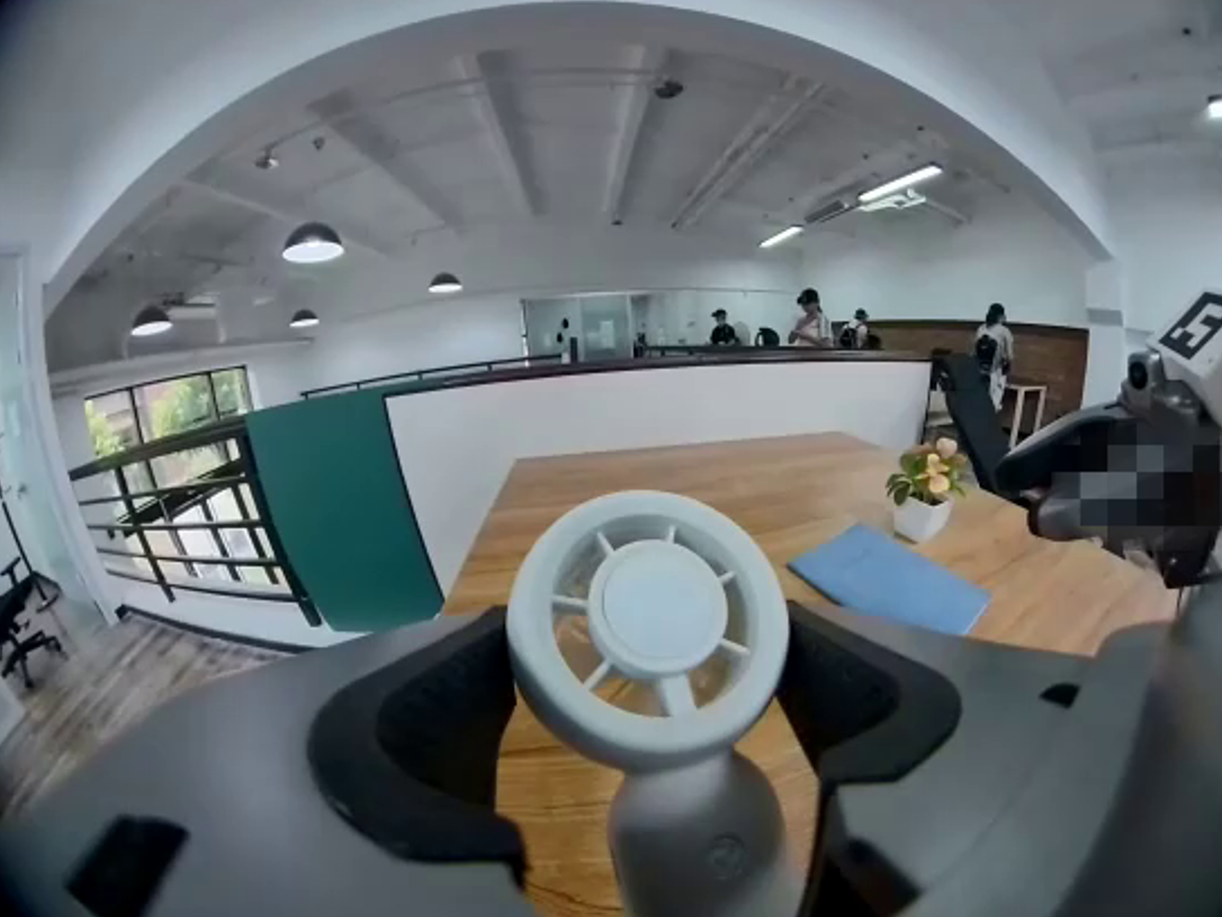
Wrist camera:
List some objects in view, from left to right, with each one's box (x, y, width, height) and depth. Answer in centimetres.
1. blue folded cloth: [788, 524, 203, 112], 37.0 cm
2. potted flower plant: [887, 438, 79, 104], 39.8 cm

